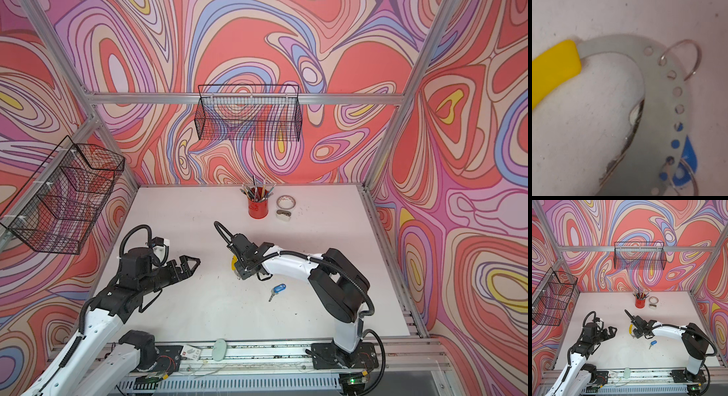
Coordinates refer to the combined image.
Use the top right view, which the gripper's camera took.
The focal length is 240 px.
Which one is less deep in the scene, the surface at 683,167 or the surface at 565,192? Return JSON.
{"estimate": "surface at 565,192"}

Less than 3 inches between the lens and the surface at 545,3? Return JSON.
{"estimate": false}

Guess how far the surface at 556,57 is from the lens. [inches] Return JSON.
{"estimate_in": 4.8}

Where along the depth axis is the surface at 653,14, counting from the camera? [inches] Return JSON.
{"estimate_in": 5.8}

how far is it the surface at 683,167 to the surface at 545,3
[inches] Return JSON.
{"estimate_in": 4.4}

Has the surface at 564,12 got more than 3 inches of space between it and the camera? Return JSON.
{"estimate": true}

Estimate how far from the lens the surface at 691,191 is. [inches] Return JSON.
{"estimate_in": 5.6}

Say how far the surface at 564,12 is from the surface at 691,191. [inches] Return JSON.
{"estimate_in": 4.5}

